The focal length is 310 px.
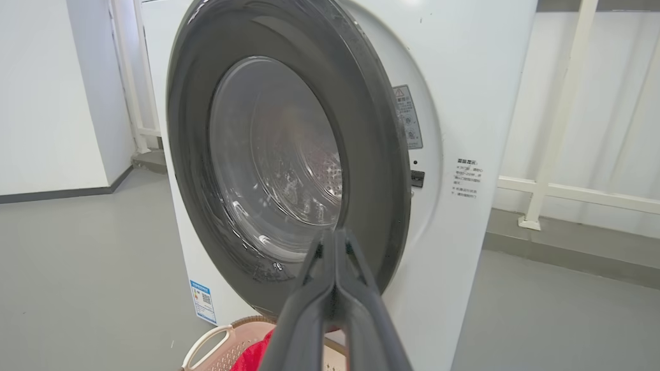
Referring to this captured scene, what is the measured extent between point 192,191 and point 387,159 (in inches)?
15.84

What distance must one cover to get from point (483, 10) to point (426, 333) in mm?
417

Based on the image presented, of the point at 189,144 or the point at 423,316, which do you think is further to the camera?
the point at 189,144

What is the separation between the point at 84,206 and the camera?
1425mm

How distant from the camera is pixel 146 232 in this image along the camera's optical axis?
1.176m

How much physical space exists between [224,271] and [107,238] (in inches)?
33.89

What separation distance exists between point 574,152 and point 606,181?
134 millimetres

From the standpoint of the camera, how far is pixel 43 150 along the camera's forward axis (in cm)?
135.6

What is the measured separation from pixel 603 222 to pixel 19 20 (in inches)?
93.46

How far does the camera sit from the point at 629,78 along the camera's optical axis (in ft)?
2.974

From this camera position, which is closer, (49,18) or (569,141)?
(569,141)

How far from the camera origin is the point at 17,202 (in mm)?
1449

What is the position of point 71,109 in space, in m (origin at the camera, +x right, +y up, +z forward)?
(-1.169, 0.343, 1.356)

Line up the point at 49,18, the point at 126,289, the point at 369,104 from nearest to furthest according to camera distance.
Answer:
the point at 369,104 → the point at 126,289 → the point at 49,18

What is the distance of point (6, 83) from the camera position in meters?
1.213

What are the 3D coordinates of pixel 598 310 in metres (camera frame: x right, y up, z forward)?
(0.710, -0.332, 0.818)

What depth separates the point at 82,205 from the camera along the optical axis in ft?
4.676

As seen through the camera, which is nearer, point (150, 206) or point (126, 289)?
point (126, 289)

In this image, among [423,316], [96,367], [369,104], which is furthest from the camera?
[96,367]

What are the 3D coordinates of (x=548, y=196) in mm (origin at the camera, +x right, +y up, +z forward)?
(718, -34, 1036)

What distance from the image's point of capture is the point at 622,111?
93.7 cm

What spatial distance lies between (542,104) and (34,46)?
1955 mm

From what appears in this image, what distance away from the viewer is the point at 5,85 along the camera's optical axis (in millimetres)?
1214
